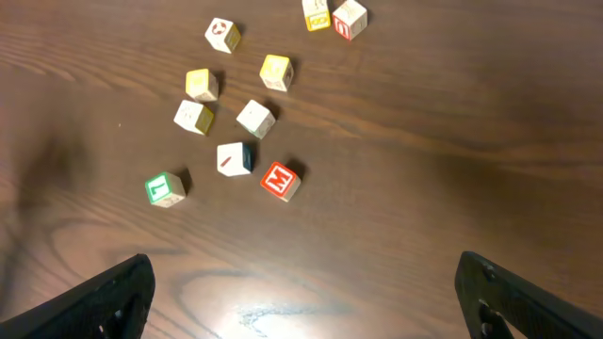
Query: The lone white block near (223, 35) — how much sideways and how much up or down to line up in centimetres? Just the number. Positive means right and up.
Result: (-9.8, 6.4)
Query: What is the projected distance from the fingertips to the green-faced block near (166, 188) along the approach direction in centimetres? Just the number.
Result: 23.6
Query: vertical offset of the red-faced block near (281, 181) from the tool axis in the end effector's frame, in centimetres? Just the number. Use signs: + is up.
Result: -7.7
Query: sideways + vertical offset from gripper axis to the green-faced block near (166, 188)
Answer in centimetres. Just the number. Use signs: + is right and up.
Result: (-15.4, -9.6)
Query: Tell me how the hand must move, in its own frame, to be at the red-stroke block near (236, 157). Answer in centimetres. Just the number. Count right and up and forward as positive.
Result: (-7.2, -6.1, 24.7)
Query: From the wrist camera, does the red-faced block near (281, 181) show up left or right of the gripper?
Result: left
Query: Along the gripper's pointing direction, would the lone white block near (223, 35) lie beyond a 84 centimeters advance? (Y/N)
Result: N
